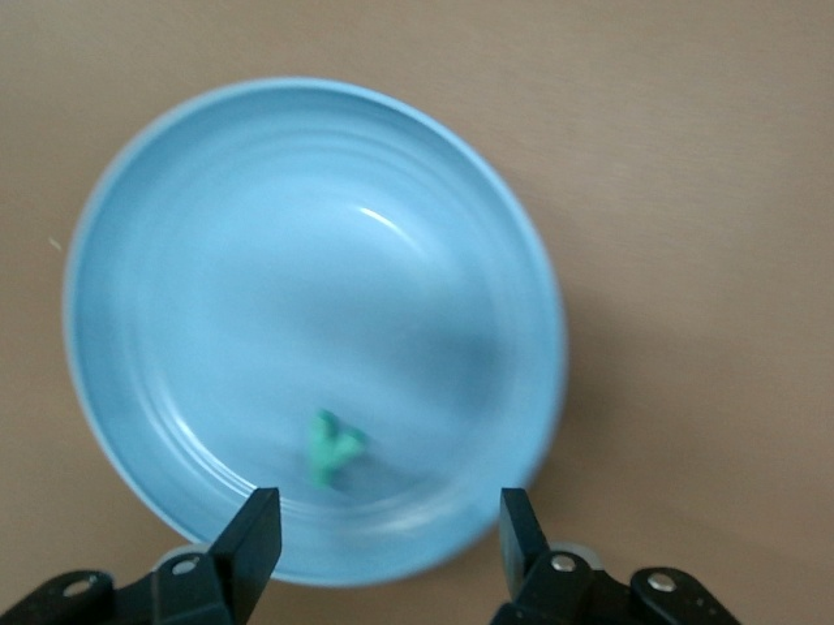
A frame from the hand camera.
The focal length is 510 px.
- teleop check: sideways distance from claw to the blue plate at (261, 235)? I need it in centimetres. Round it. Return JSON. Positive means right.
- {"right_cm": -6}
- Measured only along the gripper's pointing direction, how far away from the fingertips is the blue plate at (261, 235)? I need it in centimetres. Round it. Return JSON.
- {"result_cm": 5}
